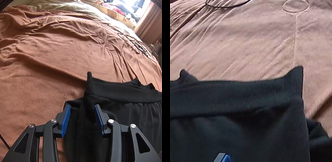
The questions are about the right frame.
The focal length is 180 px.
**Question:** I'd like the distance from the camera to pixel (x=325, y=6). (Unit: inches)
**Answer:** 13.3 inches

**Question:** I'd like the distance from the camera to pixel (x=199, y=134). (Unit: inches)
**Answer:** 7.8 inches

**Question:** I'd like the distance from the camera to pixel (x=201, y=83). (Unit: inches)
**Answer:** 10.0 inches

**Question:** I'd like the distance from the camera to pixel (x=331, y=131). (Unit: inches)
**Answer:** 6.9 inches

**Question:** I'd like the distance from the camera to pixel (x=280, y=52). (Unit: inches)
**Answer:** 11.1 inches

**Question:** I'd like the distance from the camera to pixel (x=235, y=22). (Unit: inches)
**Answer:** 15.3 inches

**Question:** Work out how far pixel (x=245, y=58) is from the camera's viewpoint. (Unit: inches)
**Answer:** 11.8 inches

